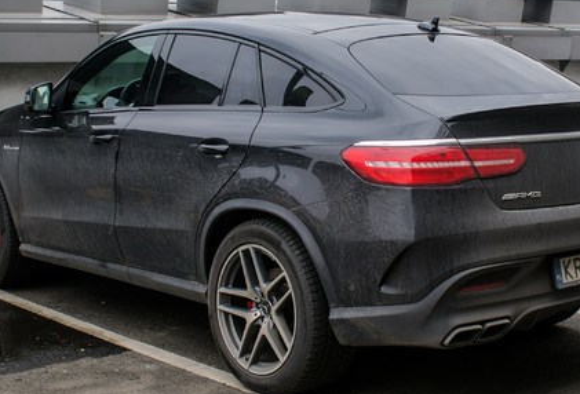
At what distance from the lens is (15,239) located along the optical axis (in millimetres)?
7322

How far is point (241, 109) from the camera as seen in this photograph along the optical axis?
5.65m

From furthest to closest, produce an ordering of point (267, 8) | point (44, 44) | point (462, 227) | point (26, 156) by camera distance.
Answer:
point (267, 8) > point (44, 44) > point (26, 156) > point (462, 227)

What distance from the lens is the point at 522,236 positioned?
195 inches

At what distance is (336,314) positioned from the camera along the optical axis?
5.02 meters

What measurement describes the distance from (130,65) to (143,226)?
93cm

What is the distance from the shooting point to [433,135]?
16.0ft

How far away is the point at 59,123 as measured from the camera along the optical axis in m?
6.81

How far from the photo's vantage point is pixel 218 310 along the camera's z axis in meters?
5.61

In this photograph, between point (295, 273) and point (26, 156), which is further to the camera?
point (26, 156)

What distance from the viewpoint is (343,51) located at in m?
5.52

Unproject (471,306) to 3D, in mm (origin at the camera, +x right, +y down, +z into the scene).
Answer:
(702, 423, 4903)

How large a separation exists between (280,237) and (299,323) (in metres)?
0.36

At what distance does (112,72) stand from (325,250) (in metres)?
2.15

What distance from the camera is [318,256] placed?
16.6ft

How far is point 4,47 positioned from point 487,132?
5.32 metres

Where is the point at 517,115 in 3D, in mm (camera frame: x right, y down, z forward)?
(911, -329, 5088)

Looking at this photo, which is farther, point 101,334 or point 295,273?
point 101,334

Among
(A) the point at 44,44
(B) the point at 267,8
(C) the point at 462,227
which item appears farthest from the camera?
(B) the point at 267,8

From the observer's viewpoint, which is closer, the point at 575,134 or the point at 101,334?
the point at 575,134

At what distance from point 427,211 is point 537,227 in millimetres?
501

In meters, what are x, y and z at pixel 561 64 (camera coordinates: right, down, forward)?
(3.04, -1.49, 14.20)

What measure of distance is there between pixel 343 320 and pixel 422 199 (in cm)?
59
